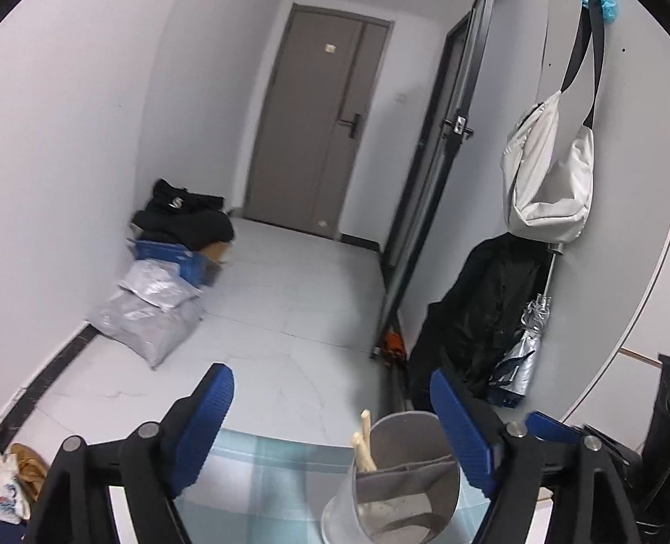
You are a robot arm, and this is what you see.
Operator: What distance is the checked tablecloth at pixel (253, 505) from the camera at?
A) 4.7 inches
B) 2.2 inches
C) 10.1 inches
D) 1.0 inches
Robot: C
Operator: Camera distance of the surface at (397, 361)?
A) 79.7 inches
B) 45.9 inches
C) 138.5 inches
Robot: B
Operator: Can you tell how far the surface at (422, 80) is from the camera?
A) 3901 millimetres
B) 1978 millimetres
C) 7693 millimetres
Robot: B
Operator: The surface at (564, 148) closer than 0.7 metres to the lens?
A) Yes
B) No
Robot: A
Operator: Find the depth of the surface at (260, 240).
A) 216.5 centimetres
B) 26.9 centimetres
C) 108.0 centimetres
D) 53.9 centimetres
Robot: A
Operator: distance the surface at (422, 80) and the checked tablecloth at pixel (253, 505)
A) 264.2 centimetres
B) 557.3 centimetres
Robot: A
